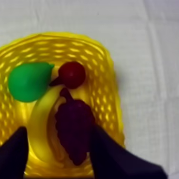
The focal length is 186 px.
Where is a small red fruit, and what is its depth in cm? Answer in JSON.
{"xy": [71, 74], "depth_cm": 29.6}
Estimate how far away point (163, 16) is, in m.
0.351
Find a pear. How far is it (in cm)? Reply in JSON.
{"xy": [28, 81], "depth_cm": 27.8}
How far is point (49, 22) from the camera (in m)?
0.349
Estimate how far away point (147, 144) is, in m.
0.328
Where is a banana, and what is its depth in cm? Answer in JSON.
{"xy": [41, 124], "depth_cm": 30.3}
